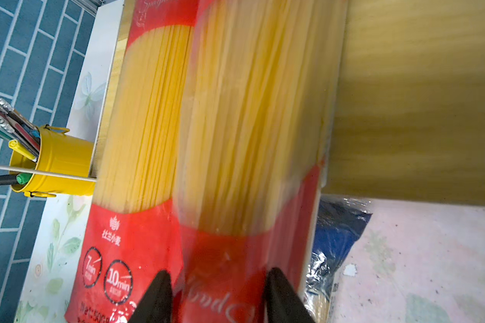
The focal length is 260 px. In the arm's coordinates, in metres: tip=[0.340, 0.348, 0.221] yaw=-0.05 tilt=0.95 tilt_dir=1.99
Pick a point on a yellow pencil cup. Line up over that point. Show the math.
Yellow pencil cup: at (65, 152)
Where the gripper would land: (211, 277)
Gap right in the image ≈ -0.337 m
Gap up in the image ≈ 0.118 m
Image right, in the arm's axes = (cos(yaw), sin(yaw)) = (cos(-0.05), sin(-0.05)) = (0.999, -0.050)
Image up, in the arm's axes = (-sin(yaw), cos(yaw)) = (0.050, 0.999)
Move = gap right × image right + gap up × image up = -0.337 × (0.999, -0.050) + 0.118 × (0.050, 0.999) = (-0.331, 0.135) m
New position = tip + move = (0.340, 0.348) + (-0.331, 0.135) = (0.009, 0.483) m
Distance to move = √((-0.331)² + 0.135²) = 0.357 m
Lined up already (within 0.02 m)? 0.357 ≥ 0.02, so no
